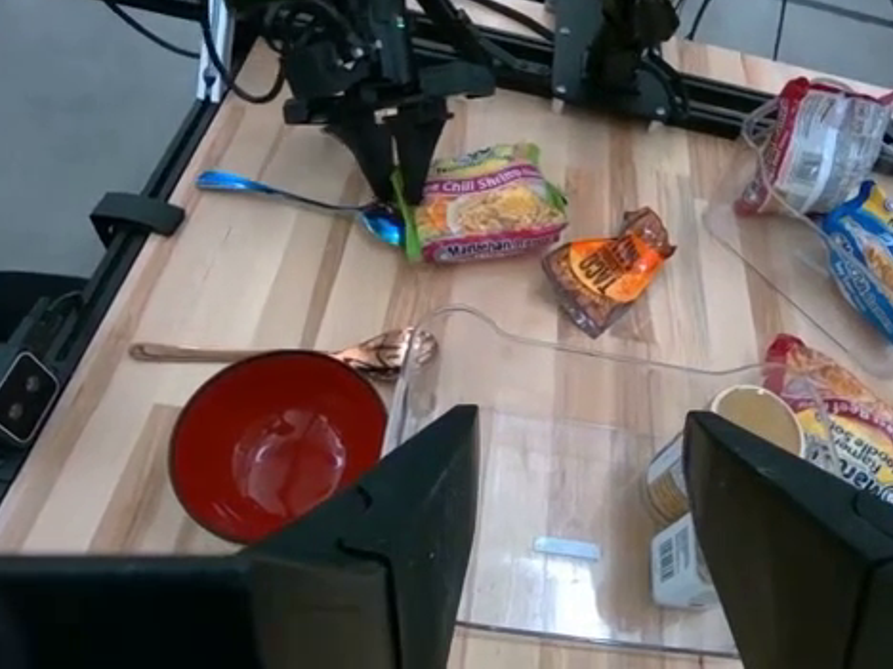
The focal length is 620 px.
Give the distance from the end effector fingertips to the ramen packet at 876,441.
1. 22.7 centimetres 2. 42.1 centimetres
2
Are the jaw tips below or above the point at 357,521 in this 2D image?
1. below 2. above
2
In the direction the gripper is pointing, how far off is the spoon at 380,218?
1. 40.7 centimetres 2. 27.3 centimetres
1
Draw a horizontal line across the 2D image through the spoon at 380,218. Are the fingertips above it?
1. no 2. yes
1
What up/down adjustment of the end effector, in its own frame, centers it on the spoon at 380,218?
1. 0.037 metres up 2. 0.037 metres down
2
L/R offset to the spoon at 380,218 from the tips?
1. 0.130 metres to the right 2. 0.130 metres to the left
2
